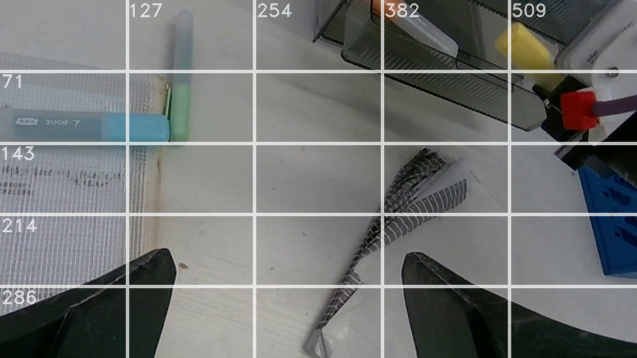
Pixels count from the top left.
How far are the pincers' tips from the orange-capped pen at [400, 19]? roughly 32.4 cm
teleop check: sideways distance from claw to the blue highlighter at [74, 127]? left: 15.2 cm
